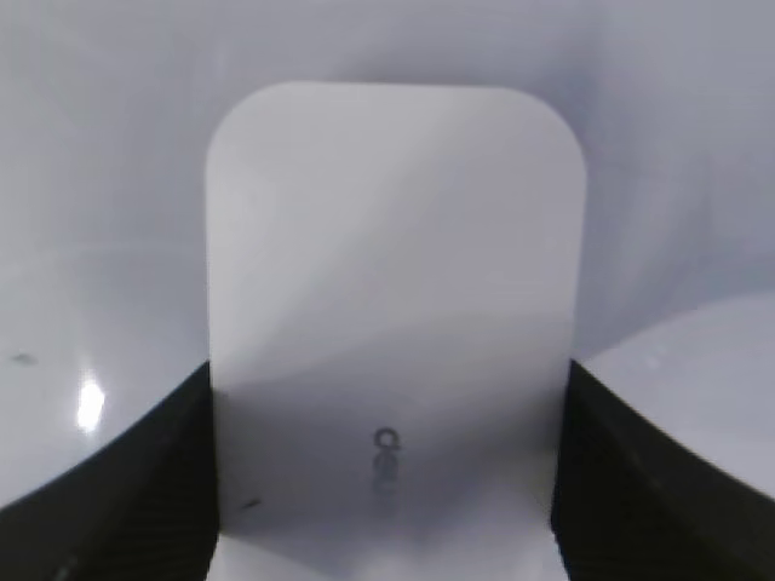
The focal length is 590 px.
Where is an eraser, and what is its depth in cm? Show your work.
Position in the image: (395, 301)
Opposite edges: (210, 331), (573, 331)
Apparent size = 573 - 210 = 363 px
Actual size ≈ 6.0 cm
Distance from the camera = focal length · actual size / apparent size = 590 · 6.0 / 363 = 9.8 cm
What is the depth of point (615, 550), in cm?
8.3
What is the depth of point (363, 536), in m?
0.106
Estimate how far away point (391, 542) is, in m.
0.106
